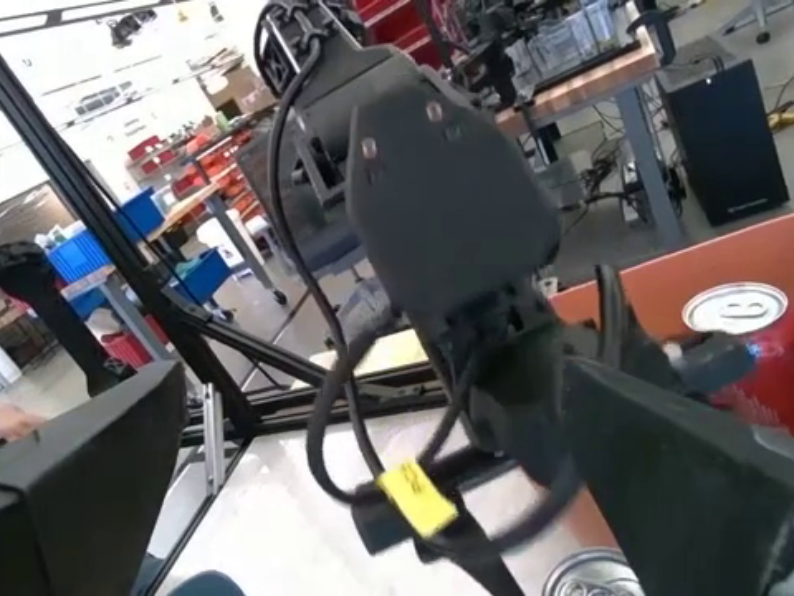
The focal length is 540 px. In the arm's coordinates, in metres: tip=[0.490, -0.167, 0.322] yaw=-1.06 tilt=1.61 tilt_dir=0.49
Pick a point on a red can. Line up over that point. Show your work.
Red can: pixel (776, 398)
Going straight down, the gripper lands: below the picture
Gap right in the picture ≈ 0.200 m
Gap up in the picture ≈ 0.201 m
Picture right, in the arm's axes = (cos(yaw), sin(yaw)) = (cos(-1.06), sin(-1.06)) = (0.489, -0.872)
Picture up, in the arm's axes = (-sin(yaw), cos(yaw)) = (0.872, 0.489)
Move = gap right × picture right + gap up × picture up = 0.200 × (0.489, -0.872) + 0.201 × (0.872, 0.489) = (0.273, -0.076) m
New position = tip + move = (0.490, -0.167) + (0.273, -0.076) = (0.763, -0.243) m
Distance to move = √(0.273² + (-0.076)²) = 0.283 m
Lined up to begin with (within 0.02 m)? 0.283 ≥ 0.02, so no
